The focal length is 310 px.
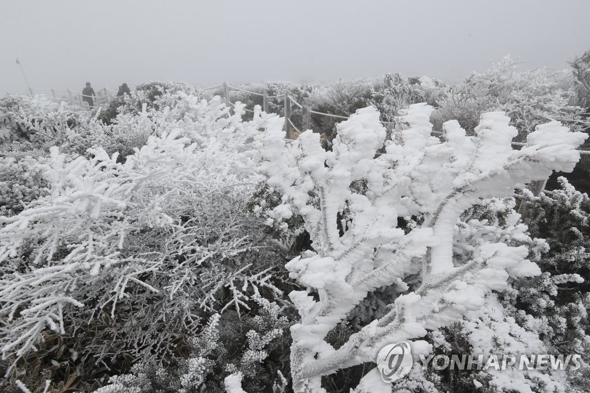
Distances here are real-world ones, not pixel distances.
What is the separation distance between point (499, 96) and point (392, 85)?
112 inches

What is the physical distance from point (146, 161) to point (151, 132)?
2.82 meters

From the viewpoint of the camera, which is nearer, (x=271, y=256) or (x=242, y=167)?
(x=271, y=256)

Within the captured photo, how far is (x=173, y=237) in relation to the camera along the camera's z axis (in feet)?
7.66

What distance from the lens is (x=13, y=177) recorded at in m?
3.44

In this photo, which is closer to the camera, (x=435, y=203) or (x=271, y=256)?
(x=435, y=203)

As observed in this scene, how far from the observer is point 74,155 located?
13.0 ft

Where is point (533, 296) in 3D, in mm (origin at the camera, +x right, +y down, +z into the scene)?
(1643, 691, 2159)

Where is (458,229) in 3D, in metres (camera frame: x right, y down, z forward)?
(1.19, 0.24, 2.29)

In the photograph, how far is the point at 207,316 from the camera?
7.50 ft

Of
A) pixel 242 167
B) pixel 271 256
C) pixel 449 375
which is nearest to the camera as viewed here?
pixel 449 375

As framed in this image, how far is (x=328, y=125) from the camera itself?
7.99 meters

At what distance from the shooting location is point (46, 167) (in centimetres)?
198

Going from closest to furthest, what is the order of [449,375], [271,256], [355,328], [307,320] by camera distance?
[307,320] < [449,375] < [355,328] < [271,256]

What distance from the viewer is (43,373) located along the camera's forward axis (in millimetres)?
1882

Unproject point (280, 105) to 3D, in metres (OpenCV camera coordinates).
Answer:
(-0.61, -3.75, 12.87)

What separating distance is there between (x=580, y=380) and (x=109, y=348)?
271 centimetres

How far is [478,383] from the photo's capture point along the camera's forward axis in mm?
1500

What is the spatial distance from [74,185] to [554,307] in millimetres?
3249

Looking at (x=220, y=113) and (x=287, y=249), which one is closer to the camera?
(x=287, y=249)

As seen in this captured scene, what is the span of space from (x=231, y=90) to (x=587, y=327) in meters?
15.0

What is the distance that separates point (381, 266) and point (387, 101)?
26.9 ft

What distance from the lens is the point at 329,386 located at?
5.72 feet
